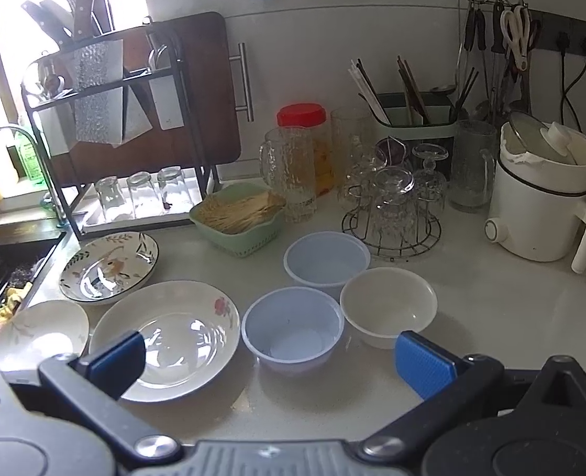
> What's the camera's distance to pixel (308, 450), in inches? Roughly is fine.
The depth is 2 in.
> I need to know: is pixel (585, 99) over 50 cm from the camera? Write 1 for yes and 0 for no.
1
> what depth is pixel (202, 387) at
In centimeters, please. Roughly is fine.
38 cm.
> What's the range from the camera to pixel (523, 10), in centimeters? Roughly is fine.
It's 51 cm away.
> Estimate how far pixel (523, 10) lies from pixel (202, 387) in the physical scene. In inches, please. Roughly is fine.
Around 30 in.
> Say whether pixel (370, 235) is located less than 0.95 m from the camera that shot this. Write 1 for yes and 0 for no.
1
